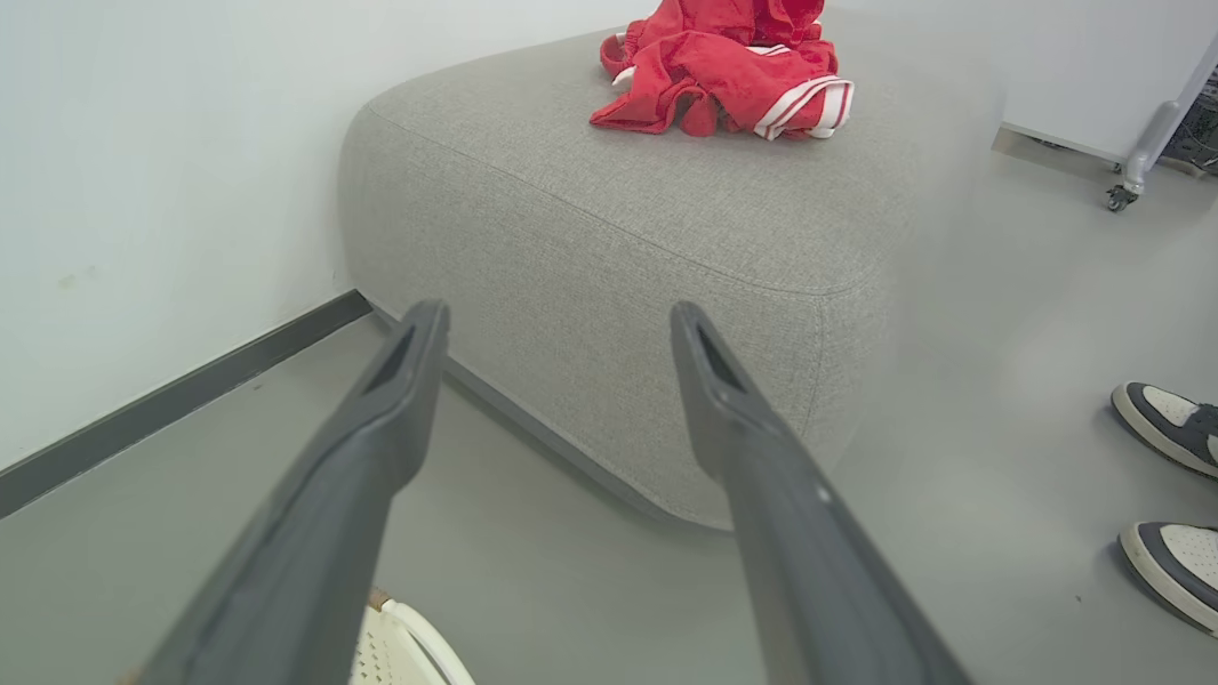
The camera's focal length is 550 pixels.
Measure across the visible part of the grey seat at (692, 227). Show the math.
True size ~ 49.9 cm
Endpoints: (396, 88), (888, 320)
Size in pixels = sqrt((888 - 396)**2 + (320 - 88)**2) = 544 px
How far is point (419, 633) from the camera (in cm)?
35.0
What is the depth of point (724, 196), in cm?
41.7
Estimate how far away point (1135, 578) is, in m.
0.552
